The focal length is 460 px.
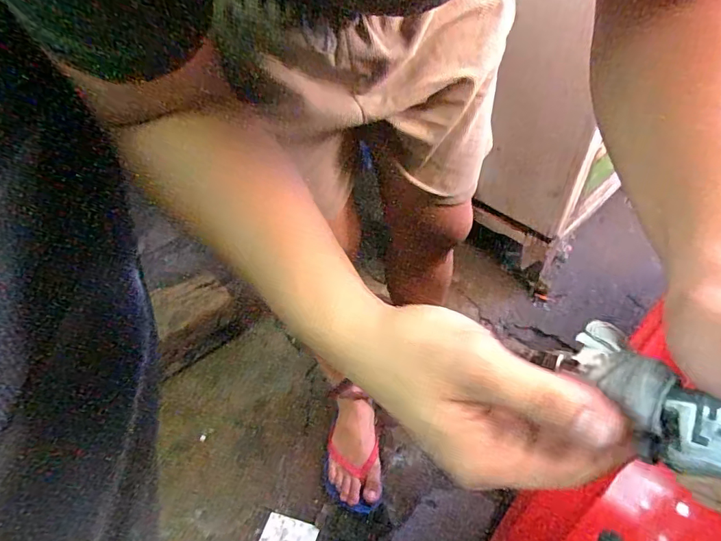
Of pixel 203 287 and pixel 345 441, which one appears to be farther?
pixel 203 287

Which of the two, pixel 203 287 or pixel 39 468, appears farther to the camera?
pixel 203 287

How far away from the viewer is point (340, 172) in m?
0.631

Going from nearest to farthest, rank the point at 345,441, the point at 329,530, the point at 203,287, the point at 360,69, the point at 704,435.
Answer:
the point at 704,435, the point at 360,69, the point at 329,530, the point at 345,441, the point at 203,287

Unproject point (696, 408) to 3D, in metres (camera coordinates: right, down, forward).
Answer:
(0.130, 0.053, 0.171)

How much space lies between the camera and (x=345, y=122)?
54.4 centimetres

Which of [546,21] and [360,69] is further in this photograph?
[546,21]

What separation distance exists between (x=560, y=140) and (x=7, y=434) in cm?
106.0

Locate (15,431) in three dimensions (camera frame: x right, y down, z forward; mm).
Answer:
(-231, 109, 316)

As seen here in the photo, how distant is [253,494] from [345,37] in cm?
83.9

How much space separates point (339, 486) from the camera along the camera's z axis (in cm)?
89.5

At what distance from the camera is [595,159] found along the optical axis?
106.6 centimetres

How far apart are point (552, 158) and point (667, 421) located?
3.193ft

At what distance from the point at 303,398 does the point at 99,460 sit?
2.354ft

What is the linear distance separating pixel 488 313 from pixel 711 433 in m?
1.101

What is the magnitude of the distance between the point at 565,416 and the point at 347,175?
19.98 inches

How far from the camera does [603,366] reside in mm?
202

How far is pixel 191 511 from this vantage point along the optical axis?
882 mm

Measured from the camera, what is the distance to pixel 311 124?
53.1 centimetres

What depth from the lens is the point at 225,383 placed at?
3.528ft

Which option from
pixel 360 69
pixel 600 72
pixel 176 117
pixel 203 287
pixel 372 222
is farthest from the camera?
pixel 203 287

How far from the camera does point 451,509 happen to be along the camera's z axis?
0.897 meters

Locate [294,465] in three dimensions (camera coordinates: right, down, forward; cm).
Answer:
(-13.9, 41.2, 96.4)
